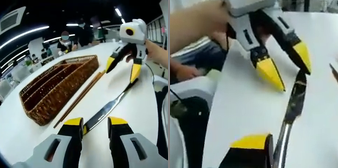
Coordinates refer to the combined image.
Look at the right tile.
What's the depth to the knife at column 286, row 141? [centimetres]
The camera is 15.8 cm from the knife at column 286, row 141.
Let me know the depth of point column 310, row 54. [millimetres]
317 mm or so.
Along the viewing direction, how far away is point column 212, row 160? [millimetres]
Roughly 146 mm.
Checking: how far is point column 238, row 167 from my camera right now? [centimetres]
8.0 cm from the camera.
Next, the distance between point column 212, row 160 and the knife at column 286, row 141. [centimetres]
Around 8.0 cm.
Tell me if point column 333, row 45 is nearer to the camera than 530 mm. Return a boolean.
True
